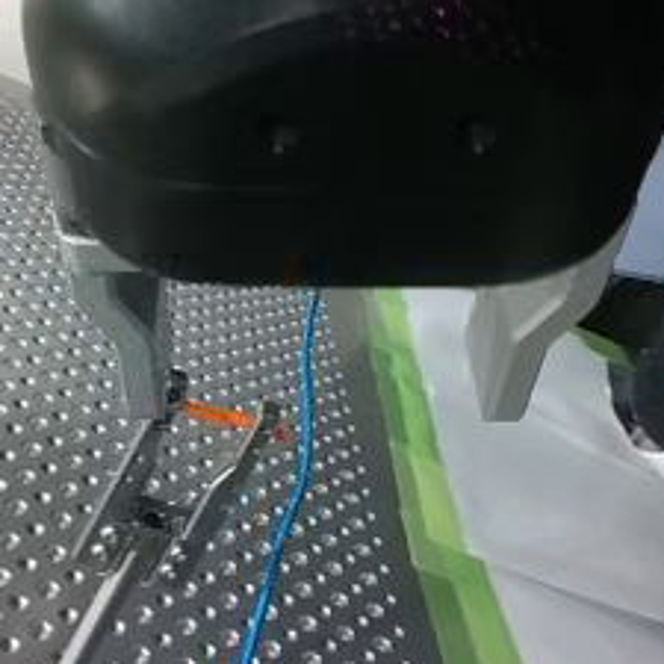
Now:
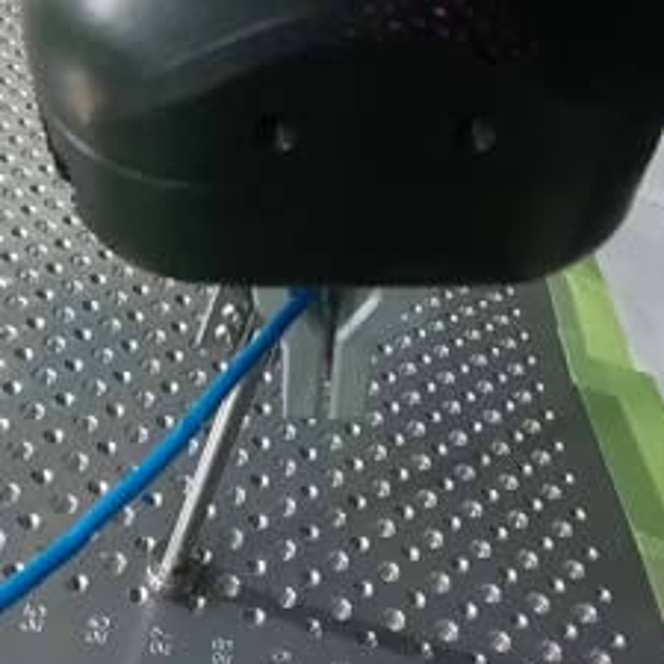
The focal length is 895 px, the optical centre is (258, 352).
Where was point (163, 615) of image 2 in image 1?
out of view
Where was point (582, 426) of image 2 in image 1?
[420, 610]
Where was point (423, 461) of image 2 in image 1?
[273, 648]
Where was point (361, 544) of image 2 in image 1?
out of view
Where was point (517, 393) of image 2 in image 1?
[363, 576]
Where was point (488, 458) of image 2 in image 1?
[333, 644]
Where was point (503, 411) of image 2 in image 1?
[349, 594]
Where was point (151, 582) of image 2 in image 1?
out of view
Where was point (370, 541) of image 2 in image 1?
out of view
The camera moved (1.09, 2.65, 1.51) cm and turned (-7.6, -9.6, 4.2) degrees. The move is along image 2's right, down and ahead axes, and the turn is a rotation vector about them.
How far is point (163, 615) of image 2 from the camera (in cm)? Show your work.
Match in image 1: out of view, so can't triangulate
Depth ~ 29.0 cm
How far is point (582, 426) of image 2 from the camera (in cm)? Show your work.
Match in image 1: (420, 610)
Lens distortion: small
Corrected for the turn = (420, 610) rotated by (7.6, 9.6, -4.2) degrees = (589, 476)
Disparity in y = 476 - 426 = 50 px
Pixels from centre = 476 - 352 = 124 px
Depth = (focal length * move down - pixels from centre * move ahead) / disparity = (895 * 2.65 - 124 * 1.51) / 50 = (2371.75 - 187.24) / 50 = 2184.51 / 50 = 43.7 cm
